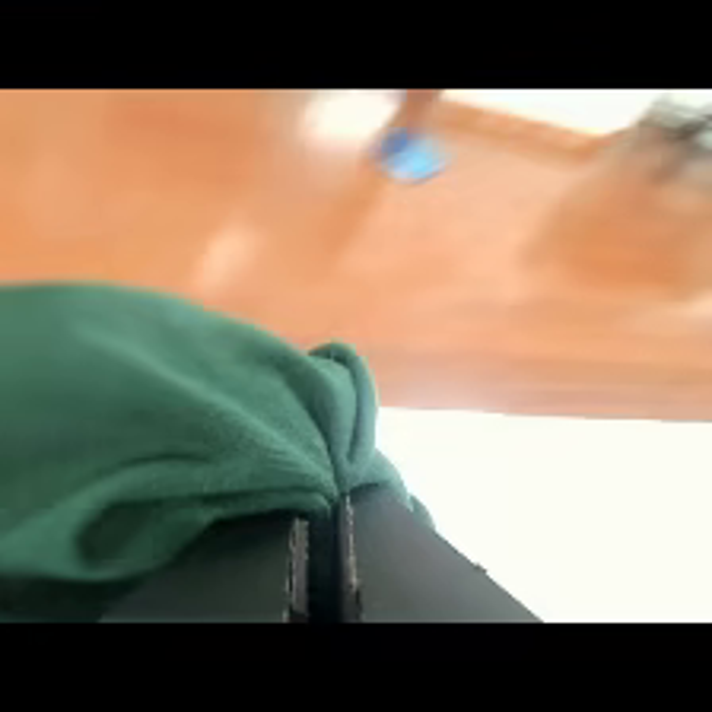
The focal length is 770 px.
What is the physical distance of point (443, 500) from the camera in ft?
2.498
